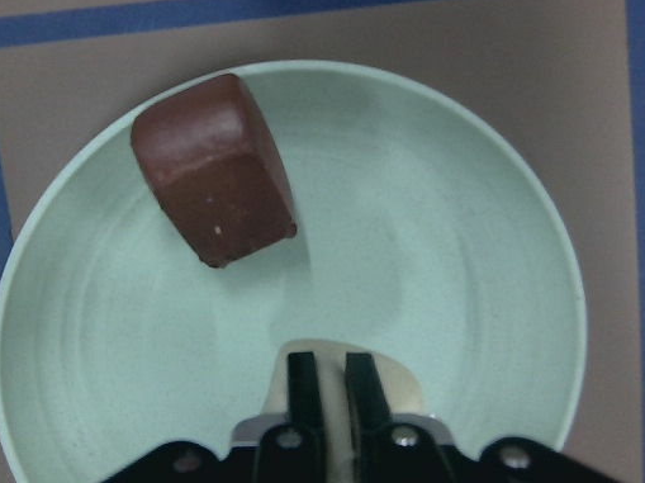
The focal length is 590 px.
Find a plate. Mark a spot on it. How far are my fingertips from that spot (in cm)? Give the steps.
Where the fingertips would meet: pixel (329, 392), depth ~ 16.0 cm
Plate: pixel (430, 257), depth ~ 21.7 cm
Forward = object depth - fingertip depth = 21.7 - 16.0 = 5.7 cm
Right of the fingertips ~ 4.2 cm
Down from the fingertips ~ -2.9 cm
Straight-line distance = sqrt(forward**2 + right**2 + down**2) = sqrt(5.7**2 + 4.2**2 + (-2.9)**2) = 7.7 cm
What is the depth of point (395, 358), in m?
0.22
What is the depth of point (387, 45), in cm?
21.0
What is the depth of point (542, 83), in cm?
21.7
